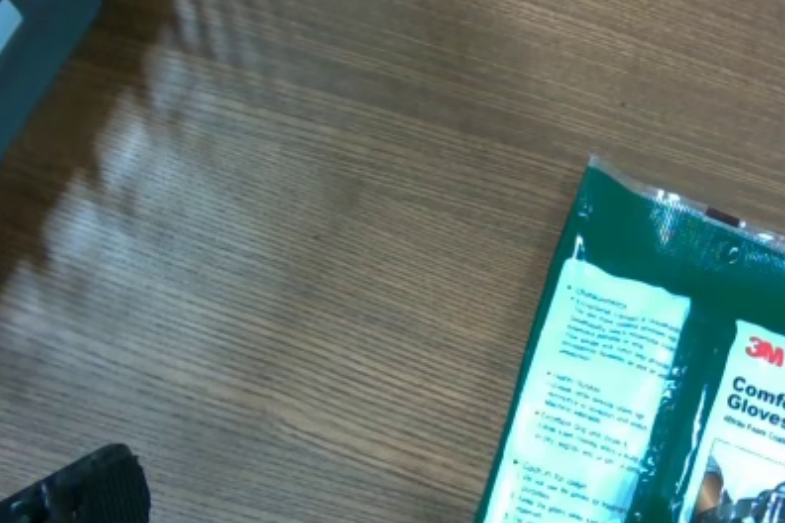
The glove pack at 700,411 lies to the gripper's right.
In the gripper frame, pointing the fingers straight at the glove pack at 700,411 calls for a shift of 8.0 cm right and 8.5 cm down.
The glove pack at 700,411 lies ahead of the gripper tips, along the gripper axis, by 11.7 cm.
